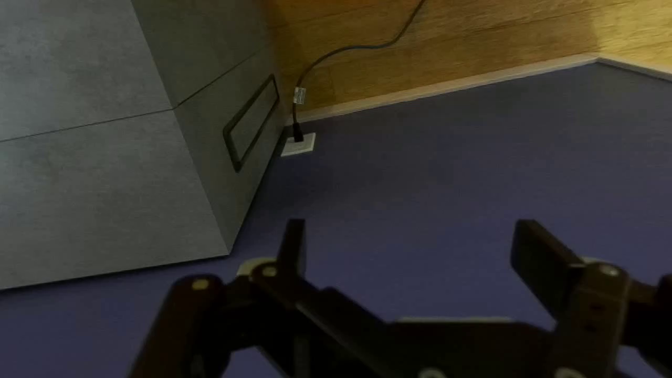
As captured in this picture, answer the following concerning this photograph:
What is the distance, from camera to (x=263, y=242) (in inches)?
21.42

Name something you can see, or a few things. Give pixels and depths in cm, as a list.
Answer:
- wall outlet (299, 147): 88.4 cm

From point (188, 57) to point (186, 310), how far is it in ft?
1.532

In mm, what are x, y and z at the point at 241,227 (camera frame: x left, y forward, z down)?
(148, 590, 56)

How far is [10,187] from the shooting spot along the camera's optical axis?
0.471 m

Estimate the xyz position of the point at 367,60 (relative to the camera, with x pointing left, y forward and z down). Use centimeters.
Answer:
(-7.9, 103.1, -34.9)

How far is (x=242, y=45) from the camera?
0.741 meters

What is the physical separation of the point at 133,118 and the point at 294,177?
335 mm

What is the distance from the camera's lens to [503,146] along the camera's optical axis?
0.668 m

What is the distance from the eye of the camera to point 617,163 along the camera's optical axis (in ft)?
1.779

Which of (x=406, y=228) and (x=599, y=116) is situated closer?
(x=406, y=228)

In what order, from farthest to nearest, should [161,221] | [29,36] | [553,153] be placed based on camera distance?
1. [553,153]
2. [161,221]
3. [29,36]

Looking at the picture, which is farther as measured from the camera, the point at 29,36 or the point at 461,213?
the point at 461,213

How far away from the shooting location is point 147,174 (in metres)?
0.463

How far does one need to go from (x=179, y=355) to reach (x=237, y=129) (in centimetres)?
57.8

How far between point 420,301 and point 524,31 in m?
0.902

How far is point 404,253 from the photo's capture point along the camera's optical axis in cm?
46.0

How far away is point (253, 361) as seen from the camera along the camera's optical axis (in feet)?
1.180
